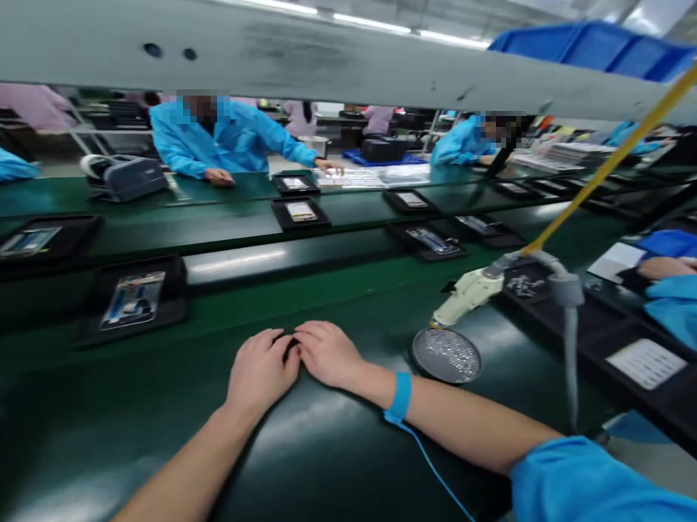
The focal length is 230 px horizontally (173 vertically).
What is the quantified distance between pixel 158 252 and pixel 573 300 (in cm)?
77.6

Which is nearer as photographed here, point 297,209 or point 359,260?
point 359,260

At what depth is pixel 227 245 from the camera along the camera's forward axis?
24.84 inches

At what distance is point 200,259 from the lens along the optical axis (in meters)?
0.577

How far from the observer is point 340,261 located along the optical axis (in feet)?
1.942

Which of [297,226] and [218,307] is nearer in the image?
[218,307]

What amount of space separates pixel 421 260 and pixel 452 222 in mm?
317

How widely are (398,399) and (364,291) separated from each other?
10.52 inches

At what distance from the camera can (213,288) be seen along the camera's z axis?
1.570ft

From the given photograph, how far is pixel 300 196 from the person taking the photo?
2.905ft

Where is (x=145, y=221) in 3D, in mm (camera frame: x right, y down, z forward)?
(-616, -161, 694)

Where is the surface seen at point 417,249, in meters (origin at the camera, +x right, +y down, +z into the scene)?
(0.197, -0.045, 0.663)

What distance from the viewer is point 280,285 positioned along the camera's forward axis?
0.494m

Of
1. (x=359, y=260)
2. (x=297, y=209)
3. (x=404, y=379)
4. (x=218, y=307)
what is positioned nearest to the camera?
(x=404, y=379)

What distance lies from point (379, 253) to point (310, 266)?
19.7 cm

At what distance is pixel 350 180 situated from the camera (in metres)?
1.079

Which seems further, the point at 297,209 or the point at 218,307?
the point at 297,209

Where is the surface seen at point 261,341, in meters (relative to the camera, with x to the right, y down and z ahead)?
(-0.135, 0.165, 0.355)

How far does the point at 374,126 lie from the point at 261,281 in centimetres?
458.6

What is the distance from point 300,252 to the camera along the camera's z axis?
61.5 cm

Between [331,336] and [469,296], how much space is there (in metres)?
0.215

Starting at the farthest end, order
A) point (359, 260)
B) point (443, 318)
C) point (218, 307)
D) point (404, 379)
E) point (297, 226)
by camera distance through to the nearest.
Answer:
point (297, 226) > point (359, 260) > point (218, 307) > point (443, 318) > point (404, 379)

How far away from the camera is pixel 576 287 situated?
20.0 centimetres
